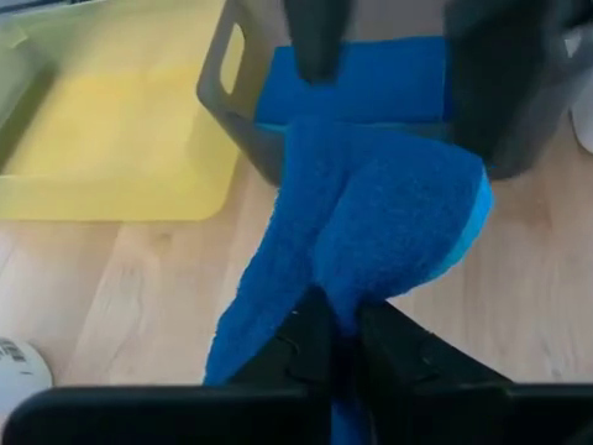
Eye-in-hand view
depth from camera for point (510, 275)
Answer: 20.9 cm
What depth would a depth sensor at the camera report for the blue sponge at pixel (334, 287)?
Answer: 9.5 cm
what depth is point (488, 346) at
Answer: 19.5 cm
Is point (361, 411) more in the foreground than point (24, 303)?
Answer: yes
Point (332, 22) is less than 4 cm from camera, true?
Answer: no
